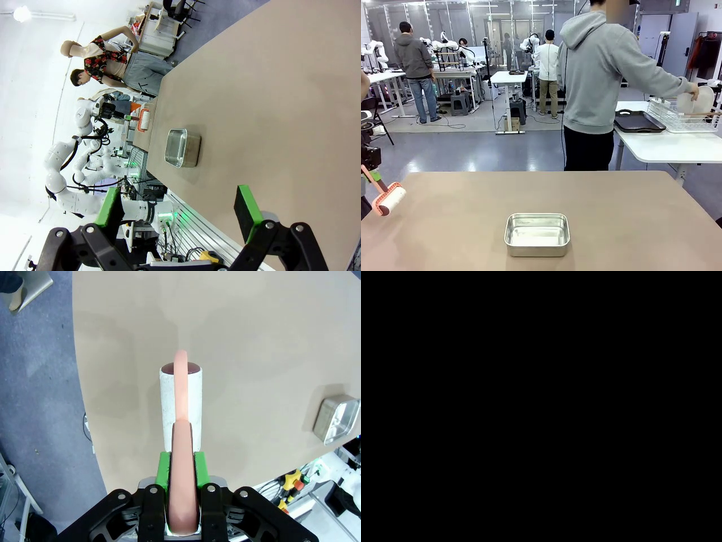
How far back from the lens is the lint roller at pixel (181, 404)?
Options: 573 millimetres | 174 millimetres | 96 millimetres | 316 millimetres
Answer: 174 millimetres
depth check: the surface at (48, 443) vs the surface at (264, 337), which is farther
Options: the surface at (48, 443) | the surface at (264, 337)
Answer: the surface at (48, 443)
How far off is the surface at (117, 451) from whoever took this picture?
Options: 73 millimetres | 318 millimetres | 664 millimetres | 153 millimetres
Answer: 318 millimetres
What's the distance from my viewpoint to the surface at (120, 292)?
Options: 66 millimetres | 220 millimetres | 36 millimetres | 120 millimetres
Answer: 220 millimetres
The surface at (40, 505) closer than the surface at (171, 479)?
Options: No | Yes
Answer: No
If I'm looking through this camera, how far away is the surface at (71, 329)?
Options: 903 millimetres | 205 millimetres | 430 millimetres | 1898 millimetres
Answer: 903 millimetres
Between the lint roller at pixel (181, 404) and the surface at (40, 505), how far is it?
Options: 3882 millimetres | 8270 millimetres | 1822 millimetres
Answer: 1822 millimetres
